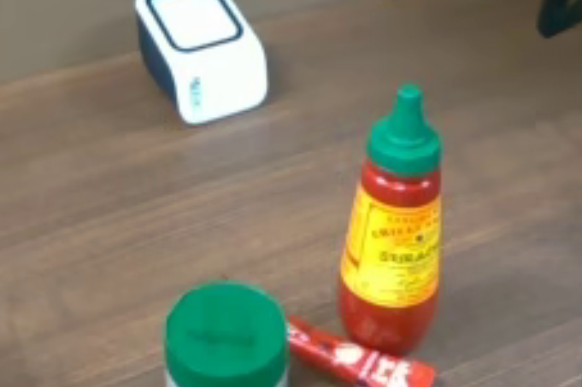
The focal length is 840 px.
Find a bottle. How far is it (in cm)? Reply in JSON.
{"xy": [393, 242], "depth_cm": 47.1}
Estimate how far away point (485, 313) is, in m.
0.543
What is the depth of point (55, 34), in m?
0.810
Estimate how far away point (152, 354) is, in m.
0.525
